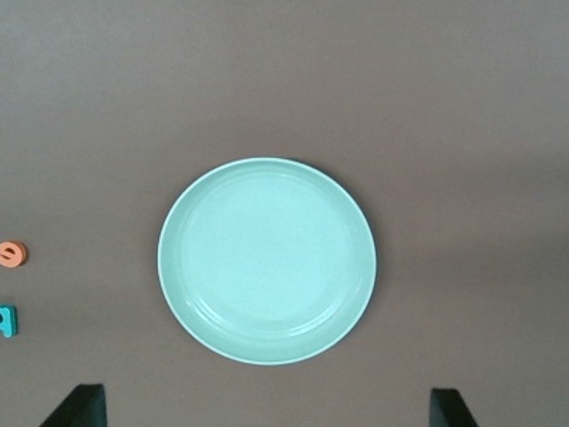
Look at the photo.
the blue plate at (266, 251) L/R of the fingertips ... left
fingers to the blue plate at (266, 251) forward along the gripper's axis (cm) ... 35.6
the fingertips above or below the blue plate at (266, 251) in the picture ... below
